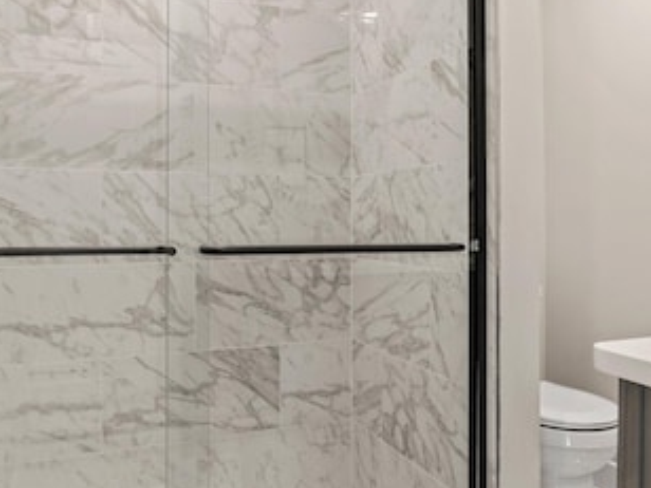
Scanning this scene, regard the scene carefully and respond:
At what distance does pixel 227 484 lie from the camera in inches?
83.8

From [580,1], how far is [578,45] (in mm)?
193

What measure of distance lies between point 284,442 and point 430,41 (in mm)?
1431

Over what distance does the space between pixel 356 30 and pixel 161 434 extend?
1512mm

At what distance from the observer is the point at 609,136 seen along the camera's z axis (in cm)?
267

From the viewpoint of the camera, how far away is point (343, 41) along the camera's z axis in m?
2.17

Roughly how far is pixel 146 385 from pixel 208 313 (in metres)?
0.35

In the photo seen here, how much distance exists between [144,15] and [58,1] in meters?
0.27

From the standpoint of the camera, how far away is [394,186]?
204 centimetres

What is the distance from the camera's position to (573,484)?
2141 mm

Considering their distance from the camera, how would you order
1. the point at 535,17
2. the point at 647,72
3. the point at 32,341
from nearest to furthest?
the point at 535,17
the point at 32,341
the point at 647,72

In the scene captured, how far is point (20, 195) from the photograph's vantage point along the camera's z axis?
6.59ft

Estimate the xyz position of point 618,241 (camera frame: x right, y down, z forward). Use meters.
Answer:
(1.20, -0.01, 2.64)

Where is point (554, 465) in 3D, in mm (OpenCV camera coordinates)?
(740, 713, 2097)

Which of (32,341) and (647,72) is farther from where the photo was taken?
(647,72)

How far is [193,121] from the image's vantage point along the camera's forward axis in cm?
200

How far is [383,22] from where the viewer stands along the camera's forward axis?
6.83ft

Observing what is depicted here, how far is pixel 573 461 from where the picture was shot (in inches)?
81.4

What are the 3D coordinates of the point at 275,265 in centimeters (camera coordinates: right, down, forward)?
(-17, 7, 215)

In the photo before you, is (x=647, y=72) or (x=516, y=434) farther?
(x=647, y=72)

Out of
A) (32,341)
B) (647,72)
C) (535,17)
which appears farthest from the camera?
(647,72)

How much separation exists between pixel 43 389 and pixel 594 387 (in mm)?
2155

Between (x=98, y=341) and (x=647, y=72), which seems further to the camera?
(x=647, y=72)
